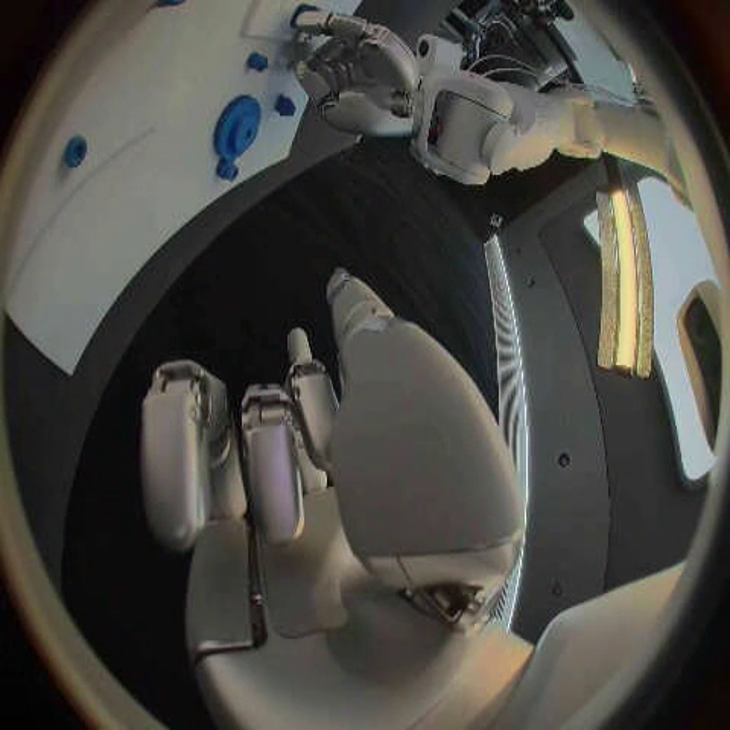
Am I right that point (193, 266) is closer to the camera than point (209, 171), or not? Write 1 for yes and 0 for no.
0
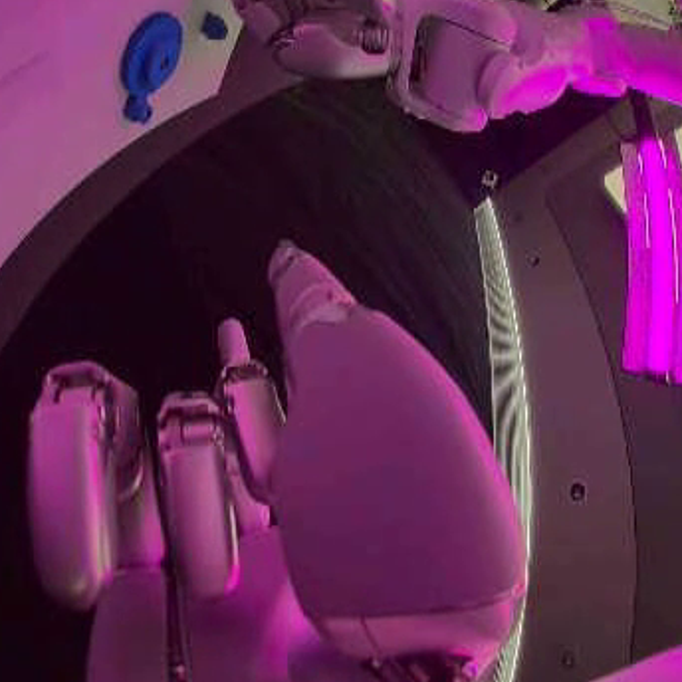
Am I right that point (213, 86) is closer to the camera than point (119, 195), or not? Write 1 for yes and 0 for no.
0
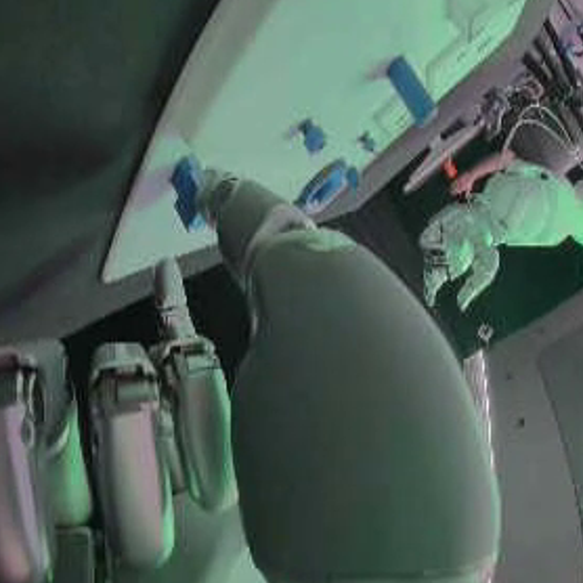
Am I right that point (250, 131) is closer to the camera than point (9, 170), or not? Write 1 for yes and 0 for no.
0
